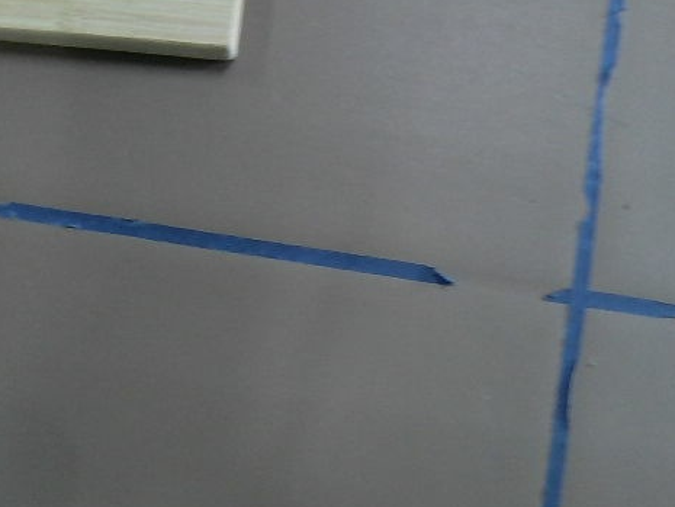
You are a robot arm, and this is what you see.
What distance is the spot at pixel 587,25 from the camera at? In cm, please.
41.6 cm

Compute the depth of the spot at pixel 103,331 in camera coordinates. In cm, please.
37.9 cm

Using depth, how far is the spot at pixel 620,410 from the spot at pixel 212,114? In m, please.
0.292 m

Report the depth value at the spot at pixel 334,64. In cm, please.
40.6 cm

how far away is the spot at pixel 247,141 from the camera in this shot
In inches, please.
15.6 in

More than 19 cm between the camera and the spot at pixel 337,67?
yes

